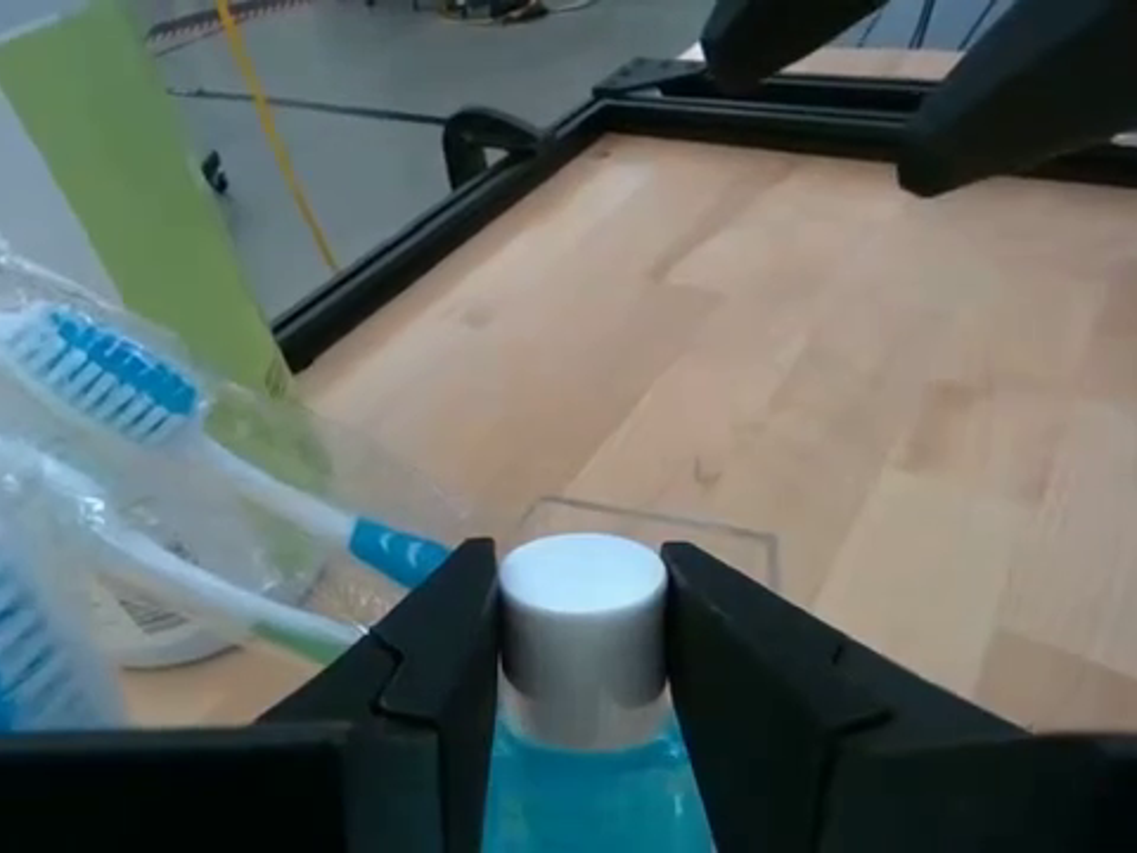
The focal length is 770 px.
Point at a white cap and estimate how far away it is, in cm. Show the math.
Position in the image: (583, 579)
Edge pixels: (583, 534), (586, 749)
Apparent span = √((586 − 583)² + (749 − 534)²) = 215 px
Real span ≈ 2.7 cm
Distance from the camera = focal length × real span / apparent span = 770 × 2.7 / 215 = 9.7 cm
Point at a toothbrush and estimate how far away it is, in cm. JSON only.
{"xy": [84, 368], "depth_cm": 10.4}
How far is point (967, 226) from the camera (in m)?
0.36
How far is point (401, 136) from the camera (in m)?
2.99
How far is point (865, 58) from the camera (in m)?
0.52
